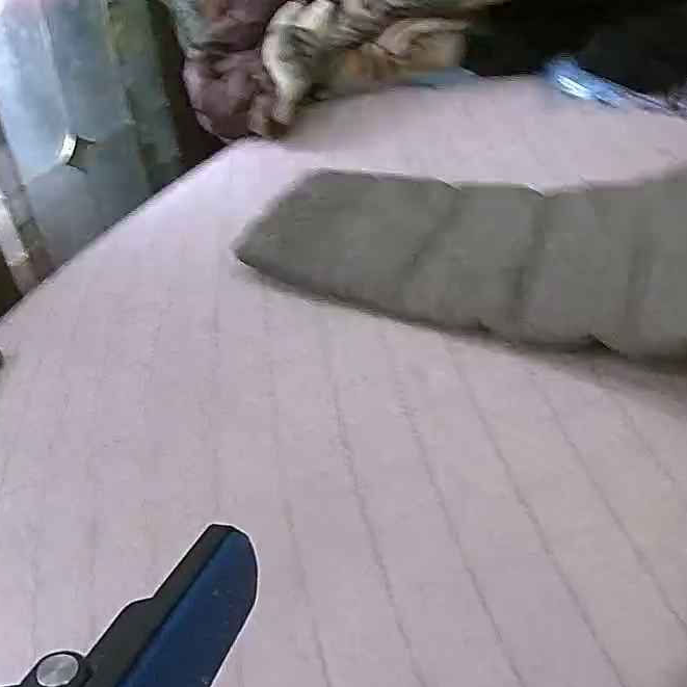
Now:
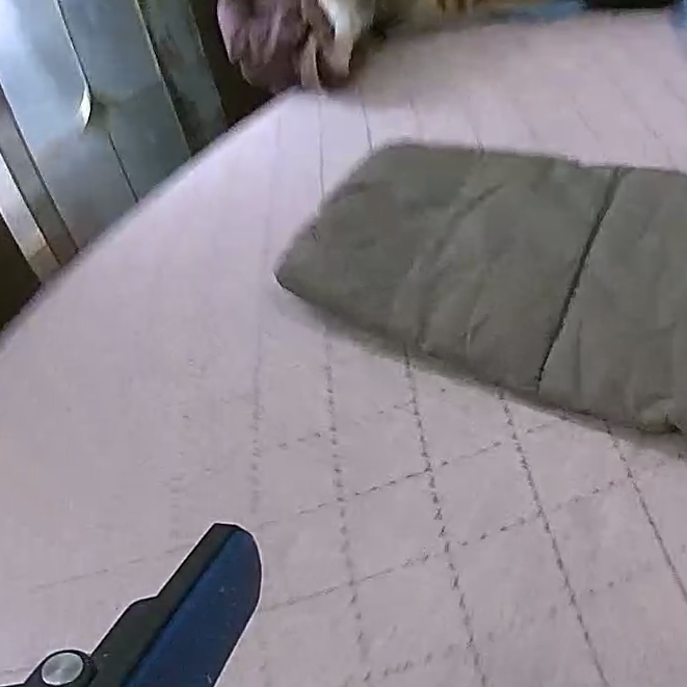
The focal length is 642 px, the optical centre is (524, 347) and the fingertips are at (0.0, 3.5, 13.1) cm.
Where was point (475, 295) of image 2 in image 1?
[364, 259]
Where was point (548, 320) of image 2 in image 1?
[409, 271]
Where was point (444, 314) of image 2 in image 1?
[343, 271]
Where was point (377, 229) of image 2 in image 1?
[302, 222]
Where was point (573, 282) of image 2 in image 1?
[428, 250]
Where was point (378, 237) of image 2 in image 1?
[302, 227]
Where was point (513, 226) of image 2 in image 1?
[394, 218]
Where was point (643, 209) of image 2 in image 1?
[481, 207]
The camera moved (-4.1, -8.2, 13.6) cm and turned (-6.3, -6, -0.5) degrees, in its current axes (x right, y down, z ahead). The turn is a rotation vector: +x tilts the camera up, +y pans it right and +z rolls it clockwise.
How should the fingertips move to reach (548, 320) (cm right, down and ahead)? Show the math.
Same point in image 1: (409, 271)
Lens distortion: small
Without the rotation = (409, 271) rotated by (6.3, 6, 0.5) degrees = (477, 199)
Disparity in y = 199 − 320 = -121 px
Pixels from centre = 199 − 347 = -148 px
Depth = (focal length × move down − pixels from centre × move ahead) ÷ disparity = (642 × (-8.2) − (-148) × 13.6) ÷ (-121) = (-5264.4 − (-2012.8)) ÷ (-121) = -3251.6 ÷ (-121) = 26.9 cm
Right of the camera = (x − centre x) × depth ÷ focal length = (548 − 524) × 26.9 ÷ 642 = 1.0 cm
Down from the camera = (y − centre y) × depth ÷ focal length = (320 − 347) × 26.9 ÷ 642 = -1.1 cm
Offset = (right, down, depth) − fingertips = (1.0, -1.1, 26.9) − (0.0, 3.5, 13.1) = (1.0, -4.6, 13.8) cm
Between the fingers? no
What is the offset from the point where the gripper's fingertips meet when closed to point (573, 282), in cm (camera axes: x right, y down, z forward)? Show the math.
Same point in image 1: (428, 250)
Lens distortion: small
Without the rotation = (428, 250) rotated by (6.3, 6, 0.5) degrees = (496, 177)
Disparity in y = 177 − 282 = -105 px
Pixels from centre = 177 − 347 = -170 px
Depth = (focal length × move down − pixels from centre × move ahead) ÷ disparity = (642 × (-8.2) − (-170) × 13.6) ÷ (-105) = (-5264.4 − (-2312)) ÷ (-105) = -2952.4 ÷ (-105) = 28.1 cm
Right of the camera = (x − centre x) × depth ÷ focal length = (573 − 524) × 28.1 ÷ 642 = 2.1 cm
Down from the camera = (y − centre y) × depth ÷ focal length = (282 − 347) × 28.1 ÷ 642 = -2.8 cm
Offset = (right, down, depth) − fingertips = (2.1, -2.8, 28.1) − (0.0, 3.5, 13.1) = (2.1, -6.3, 15.0) cm
Between the fingers? no
